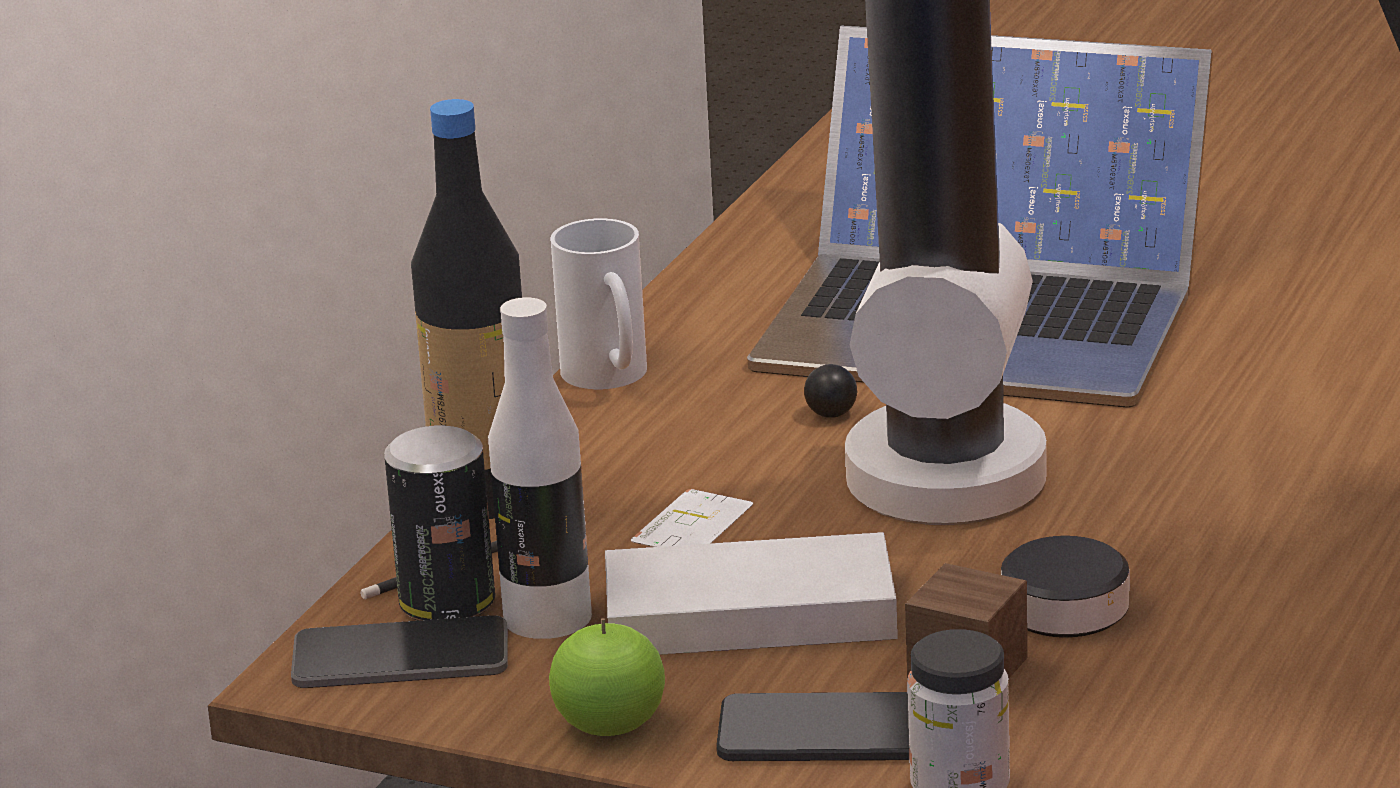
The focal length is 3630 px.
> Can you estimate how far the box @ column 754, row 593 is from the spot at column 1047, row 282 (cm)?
They're about 57 cm apart.
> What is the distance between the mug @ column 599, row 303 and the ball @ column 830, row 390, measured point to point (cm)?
Best guess: 19 cm.
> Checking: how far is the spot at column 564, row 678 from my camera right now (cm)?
The camera is 229 cm from the spot at column 564, row 678.
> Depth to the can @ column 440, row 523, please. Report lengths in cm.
242 cm or so.
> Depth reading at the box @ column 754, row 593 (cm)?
I'd estimate 241 cm.
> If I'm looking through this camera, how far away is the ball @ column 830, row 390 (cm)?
It's roughly 269 cm from the lens.
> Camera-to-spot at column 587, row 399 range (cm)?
Estimated at 276 cm.
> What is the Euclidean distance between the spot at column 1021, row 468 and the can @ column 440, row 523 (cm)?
Best guess: 42 cm.
